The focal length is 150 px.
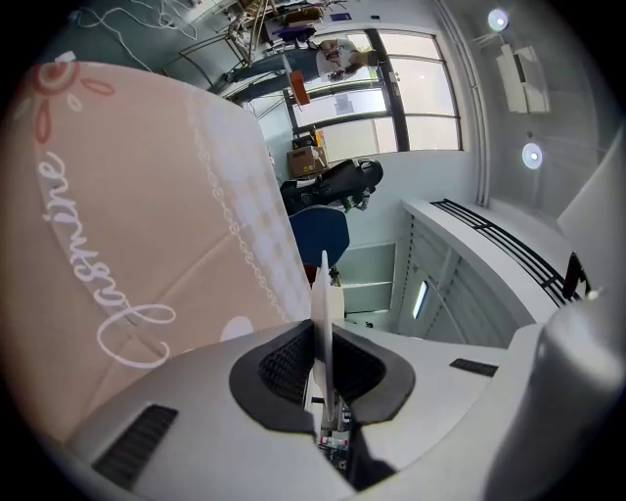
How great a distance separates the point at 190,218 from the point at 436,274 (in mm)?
3443

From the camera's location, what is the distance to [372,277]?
453.0 centimetres

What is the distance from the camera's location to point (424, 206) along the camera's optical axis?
2.56 meters

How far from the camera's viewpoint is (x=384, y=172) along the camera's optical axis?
297.7cm

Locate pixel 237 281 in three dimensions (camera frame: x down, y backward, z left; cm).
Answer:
(4.2, -17.8, 10.1)

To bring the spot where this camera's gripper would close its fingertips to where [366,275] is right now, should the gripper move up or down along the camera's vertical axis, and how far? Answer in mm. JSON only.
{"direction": "down", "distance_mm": 780}

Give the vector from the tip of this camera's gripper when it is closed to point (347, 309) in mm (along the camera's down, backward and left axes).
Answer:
(2288, -5287, -1280)

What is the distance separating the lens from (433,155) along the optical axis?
255.1 cm

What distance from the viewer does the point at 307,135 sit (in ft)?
8.80

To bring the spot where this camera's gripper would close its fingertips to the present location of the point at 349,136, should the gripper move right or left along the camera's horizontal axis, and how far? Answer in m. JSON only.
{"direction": "right", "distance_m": 0.811}

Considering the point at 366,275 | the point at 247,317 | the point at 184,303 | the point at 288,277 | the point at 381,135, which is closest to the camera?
the point at 184,303

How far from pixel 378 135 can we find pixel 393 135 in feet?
1.27

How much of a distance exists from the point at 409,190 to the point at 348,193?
3.16 metres

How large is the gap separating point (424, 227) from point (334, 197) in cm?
286.1

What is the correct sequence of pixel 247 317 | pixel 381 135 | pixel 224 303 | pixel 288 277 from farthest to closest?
pixel 381 135, pixel 288 277, pixel 247 317, pixel 224 303

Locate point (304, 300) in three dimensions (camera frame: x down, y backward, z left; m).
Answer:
(0.149, -0.410, 0.028)

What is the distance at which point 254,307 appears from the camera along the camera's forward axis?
7.94 inches

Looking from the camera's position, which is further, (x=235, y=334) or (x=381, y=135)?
(x=381, y=135)

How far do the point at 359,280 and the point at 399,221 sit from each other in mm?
2220

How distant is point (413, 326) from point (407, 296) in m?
0.94

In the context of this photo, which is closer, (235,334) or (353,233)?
(235,334)

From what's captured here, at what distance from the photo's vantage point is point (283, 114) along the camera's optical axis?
7.675ft

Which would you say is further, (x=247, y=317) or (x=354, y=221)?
(x=354, y=221)

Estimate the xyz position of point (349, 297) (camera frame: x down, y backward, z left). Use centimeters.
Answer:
(175.7, -509.3, -127.0)

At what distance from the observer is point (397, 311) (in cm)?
511.0

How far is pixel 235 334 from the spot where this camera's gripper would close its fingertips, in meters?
0.13

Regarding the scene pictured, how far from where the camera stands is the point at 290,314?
31.4 centimetres
